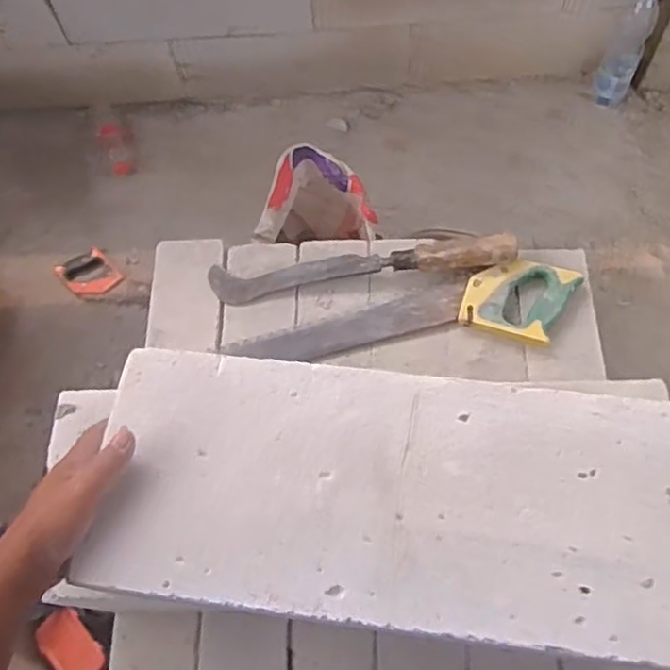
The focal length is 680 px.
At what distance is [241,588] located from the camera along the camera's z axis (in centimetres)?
50.8

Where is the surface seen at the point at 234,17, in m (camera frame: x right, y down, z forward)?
(-0.241, -0.762, 1.640)

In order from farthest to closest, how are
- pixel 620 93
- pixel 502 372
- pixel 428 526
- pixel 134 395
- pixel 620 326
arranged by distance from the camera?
pixel 620 93
pixel 620 326
pixel 502 372
pixel 134 395
pixel 428 526

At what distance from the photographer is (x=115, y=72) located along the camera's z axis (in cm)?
178.4

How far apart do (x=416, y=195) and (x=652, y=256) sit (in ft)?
1.925

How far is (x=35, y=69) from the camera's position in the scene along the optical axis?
1.744 metres

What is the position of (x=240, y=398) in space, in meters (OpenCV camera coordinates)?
(-0.079, 0.053, 0.569)

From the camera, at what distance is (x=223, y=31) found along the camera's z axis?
5.402 feet

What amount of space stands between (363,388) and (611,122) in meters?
1.557

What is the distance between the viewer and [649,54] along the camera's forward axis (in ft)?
5.557

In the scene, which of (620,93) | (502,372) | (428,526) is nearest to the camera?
(428,526)

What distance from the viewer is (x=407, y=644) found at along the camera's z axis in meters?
0.746

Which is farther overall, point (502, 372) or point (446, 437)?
point (502, 372)

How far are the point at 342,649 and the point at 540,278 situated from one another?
1.725ft

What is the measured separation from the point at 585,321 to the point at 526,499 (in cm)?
44.1

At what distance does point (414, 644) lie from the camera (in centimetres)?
74.6

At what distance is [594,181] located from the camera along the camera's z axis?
1748 mm

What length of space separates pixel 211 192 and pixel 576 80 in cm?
101.5

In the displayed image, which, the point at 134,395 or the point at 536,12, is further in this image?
the point at 536,12

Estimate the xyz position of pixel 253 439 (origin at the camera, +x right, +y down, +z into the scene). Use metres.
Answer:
(-0.066, 0.085, 0.555)

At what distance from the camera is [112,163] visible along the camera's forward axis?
5.914 ft

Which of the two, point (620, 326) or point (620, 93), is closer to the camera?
point (620, 326)

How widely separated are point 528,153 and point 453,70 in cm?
30.2
